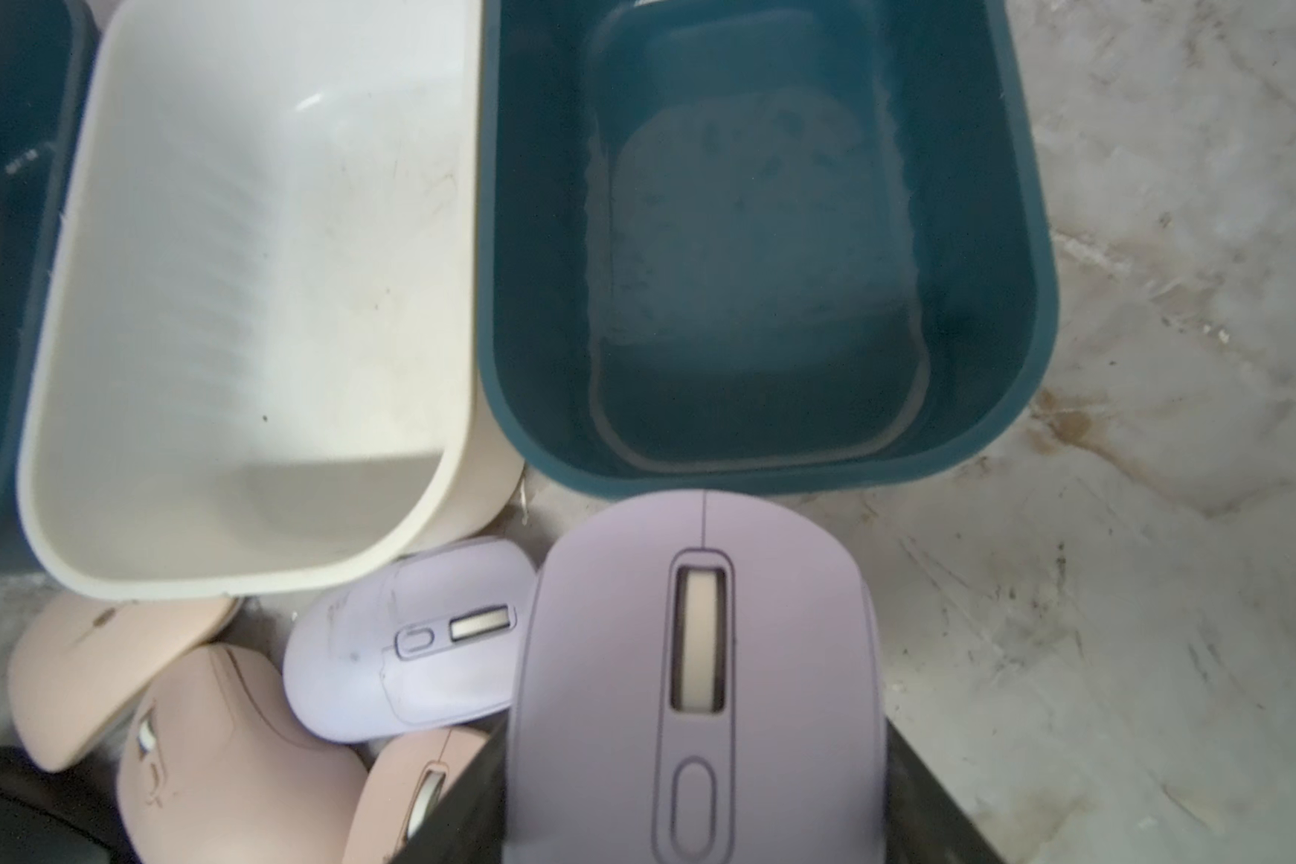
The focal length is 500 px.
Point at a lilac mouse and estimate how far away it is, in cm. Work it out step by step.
Position in the image: (695, 620)
Edge pixels: (515, 691), (880, 691)
Apparent size = 880 - 515 = 365 px
Real size ≈ 5.0 cm
Depth = focal length · real size / apparent size = 500 · 5.0 / 365 = 6.8 cm
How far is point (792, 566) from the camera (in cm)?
7.6
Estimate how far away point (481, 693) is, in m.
0.17
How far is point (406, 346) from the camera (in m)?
0.22
